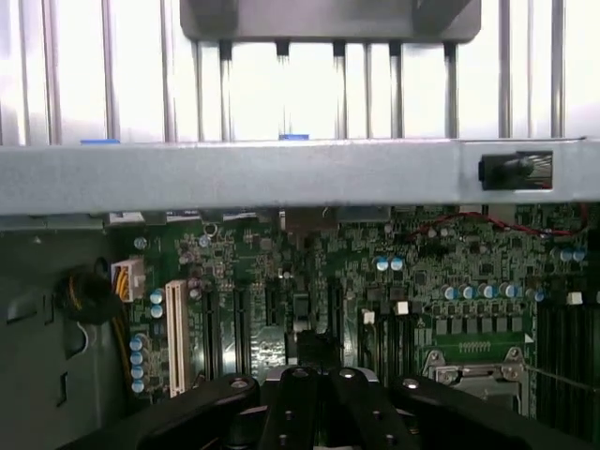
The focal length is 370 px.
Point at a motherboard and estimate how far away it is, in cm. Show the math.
Pixel: (432, 291)
Opposite edges: (129, 314), (536, 310)
Apparent span = sqrt((536 - 129)^2 + (314 - 310)^2) = 407 px
True span ≈ 27.3 cm
Depth = focal length * true span / apparent span = 370 * 27.3 / 407 = 24.8 cm
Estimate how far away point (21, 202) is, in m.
0.089
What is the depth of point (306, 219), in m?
0.134
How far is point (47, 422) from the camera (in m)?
0.171
